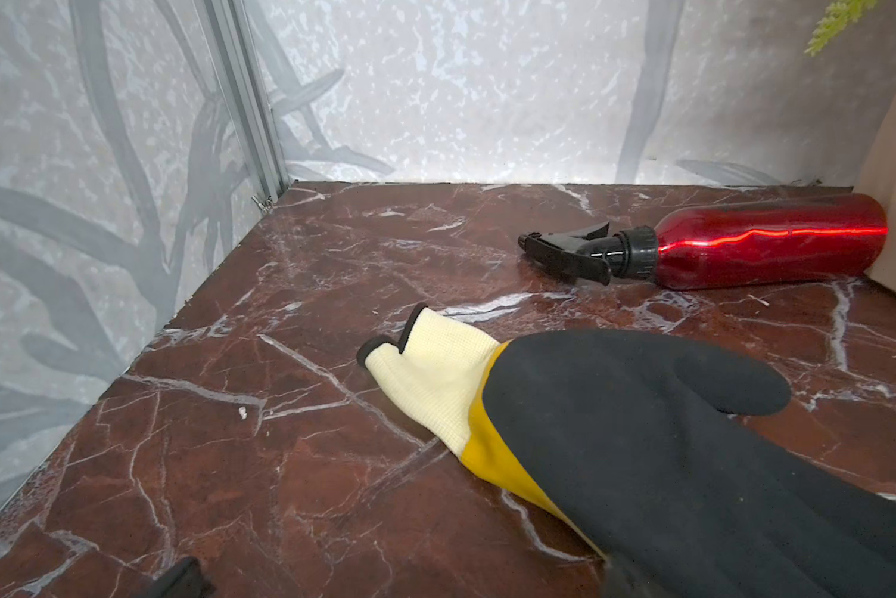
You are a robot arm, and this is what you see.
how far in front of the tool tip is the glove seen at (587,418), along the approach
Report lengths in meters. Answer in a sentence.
The approach depth from the fingertips to the glove seen at (587,418) is about 0.077 meters.

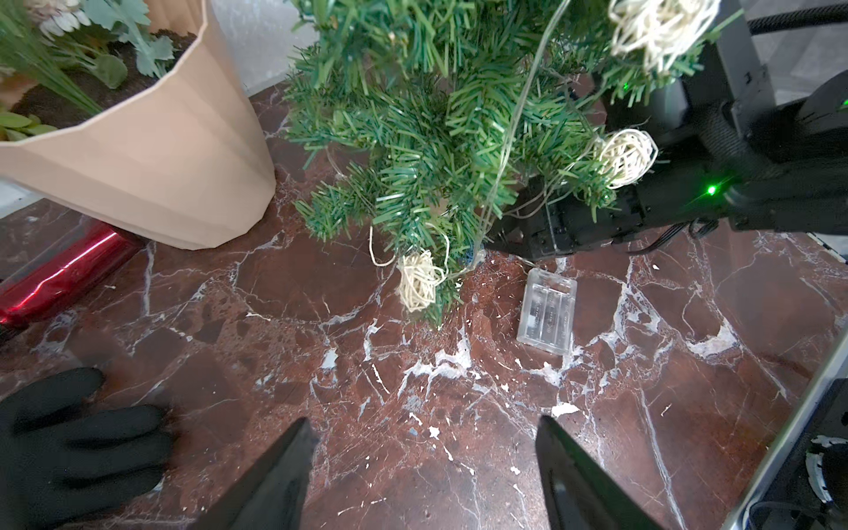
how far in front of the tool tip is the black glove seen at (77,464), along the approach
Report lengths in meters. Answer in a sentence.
The approach depth from the fingertips to the black glove seen at (77,464) is about 0.087 meters.

